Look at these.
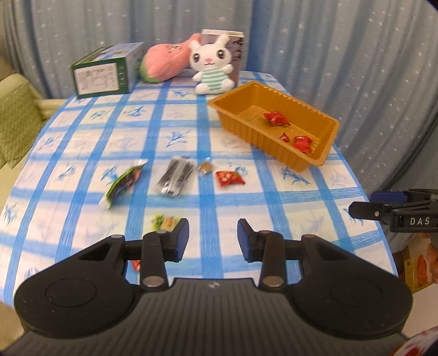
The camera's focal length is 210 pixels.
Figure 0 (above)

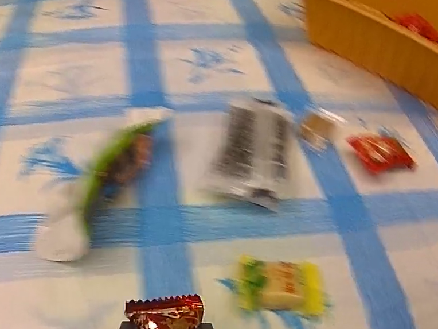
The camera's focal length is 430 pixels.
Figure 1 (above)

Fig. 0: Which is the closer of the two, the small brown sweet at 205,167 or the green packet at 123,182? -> The green packet sits closer.
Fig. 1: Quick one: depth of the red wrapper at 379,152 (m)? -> Estimated at 0.264 meters.
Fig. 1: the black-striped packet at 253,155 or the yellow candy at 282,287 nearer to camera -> The yellow candy, it seems.
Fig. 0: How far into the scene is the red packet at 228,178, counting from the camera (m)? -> It's roughly 0.359 meters from the lens.
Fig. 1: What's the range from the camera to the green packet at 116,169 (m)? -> About 0.236 meters from the camera.
